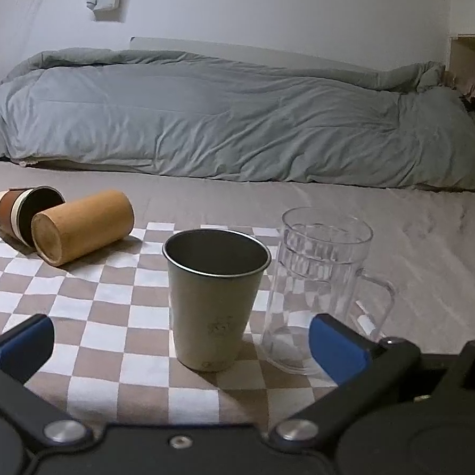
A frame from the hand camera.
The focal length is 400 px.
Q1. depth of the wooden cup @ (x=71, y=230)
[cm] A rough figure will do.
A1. Around 44 centimeters.

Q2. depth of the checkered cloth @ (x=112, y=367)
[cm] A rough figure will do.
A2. Around 31 centimeters.

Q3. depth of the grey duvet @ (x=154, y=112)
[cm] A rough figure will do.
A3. Around 113 centimeters.

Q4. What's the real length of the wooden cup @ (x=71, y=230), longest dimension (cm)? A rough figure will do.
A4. Around 13 centimeters.

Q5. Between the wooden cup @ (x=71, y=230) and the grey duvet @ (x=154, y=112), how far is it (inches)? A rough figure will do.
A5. Around 30 inches.

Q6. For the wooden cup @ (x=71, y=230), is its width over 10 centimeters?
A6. No.

